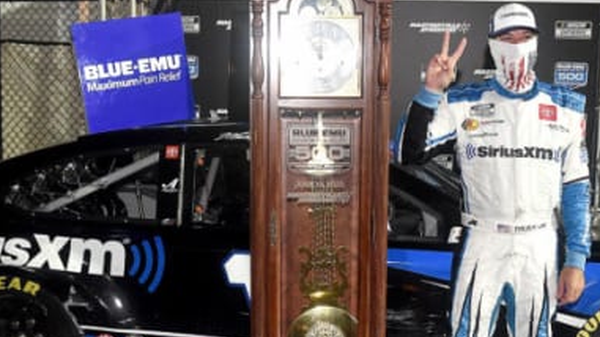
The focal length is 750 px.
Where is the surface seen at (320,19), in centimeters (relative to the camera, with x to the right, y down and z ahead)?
(7, -52, 262)

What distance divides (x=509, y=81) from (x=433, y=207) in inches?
25.8

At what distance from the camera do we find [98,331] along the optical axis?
3296 mm

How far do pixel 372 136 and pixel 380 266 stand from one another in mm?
475

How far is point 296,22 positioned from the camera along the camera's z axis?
2621mm

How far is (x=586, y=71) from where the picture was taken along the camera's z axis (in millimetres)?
5996

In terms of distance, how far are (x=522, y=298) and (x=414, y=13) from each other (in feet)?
12.3

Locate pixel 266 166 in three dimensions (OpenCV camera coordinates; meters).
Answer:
(-0.12, -0.01, 2.69)

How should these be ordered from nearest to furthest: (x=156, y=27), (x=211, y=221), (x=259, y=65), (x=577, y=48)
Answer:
(x=259, y=65)
(x=211, y=221)
(x=156, y=27)
(x=577, y=48)

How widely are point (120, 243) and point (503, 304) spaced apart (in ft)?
5.32

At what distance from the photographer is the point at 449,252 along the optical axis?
10.1 feet

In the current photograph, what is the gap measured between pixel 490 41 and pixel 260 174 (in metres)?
1.04

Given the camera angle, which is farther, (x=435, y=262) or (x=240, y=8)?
(x=240, y=8)

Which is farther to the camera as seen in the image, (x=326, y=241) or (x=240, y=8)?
(x=240, y=8)

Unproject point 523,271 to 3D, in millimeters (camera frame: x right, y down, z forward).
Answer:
(829, 381, 2777)

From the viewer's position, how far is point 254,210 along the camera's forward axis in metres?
2.72

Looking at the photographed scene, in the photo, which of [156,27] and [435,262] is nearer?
[435,262]

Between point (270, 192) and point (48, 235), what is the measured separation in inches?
47.5

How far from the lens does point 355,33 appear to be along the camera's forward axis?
2.63 m

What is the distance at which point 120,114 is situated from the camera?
450 centimetres

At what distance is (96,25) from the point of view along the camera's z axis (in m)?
4.45

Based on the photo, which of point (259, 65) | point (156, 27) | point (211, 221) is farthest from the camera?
point (156, 27)

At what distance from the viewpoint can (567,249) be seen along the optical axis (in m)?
2.86
